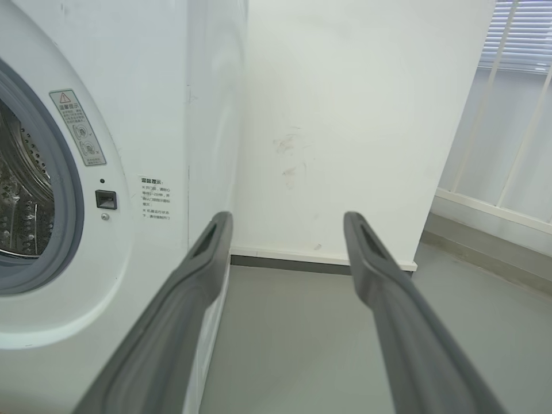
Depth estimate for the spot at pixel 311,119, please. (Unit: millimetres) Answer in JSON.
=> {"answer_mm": 893}
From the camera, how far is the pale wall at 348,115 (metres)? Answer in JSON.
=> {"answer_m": 0.883}
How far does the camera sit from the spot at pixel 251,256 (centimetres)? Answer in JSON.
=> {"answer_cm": 107.7}
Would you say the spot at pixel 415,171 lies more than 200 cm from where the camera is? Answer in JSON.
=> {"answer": false}
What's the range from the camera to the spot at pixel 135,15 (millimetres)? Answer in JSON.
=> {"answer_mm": 251}
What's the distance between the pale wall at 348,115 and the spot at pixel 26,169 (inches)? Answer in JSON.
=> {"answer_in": 35.4}
